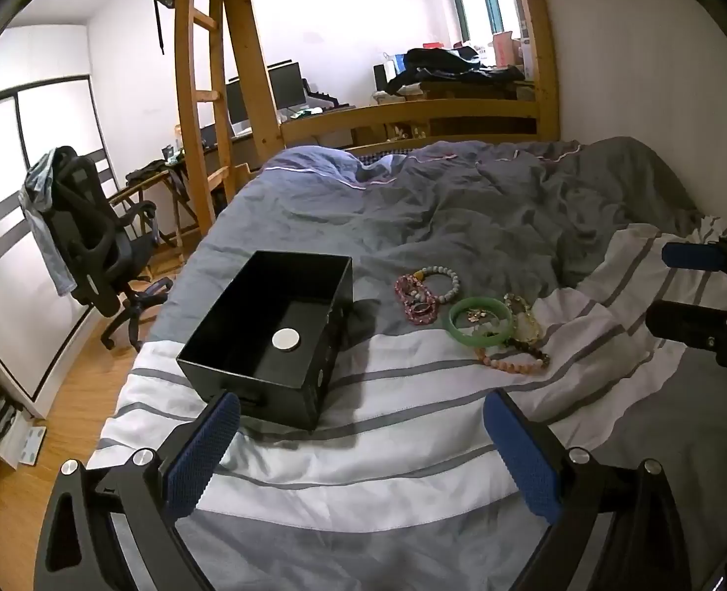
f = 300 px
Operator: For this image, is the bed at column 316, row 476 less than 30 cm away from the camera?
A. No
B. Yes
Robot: B
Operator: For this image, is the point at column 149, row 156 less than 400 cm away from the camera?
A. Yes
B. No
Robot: A
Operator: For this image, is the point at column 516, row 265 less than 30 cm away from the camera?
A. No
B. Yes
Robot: A
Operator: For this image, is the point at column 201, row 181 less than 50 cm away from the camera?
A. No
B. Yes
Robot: A
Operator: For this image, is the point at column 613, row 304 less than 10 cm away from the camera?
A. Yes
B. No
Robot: B
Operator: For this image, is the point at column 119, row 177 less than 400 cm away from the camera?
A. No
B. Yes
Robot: B
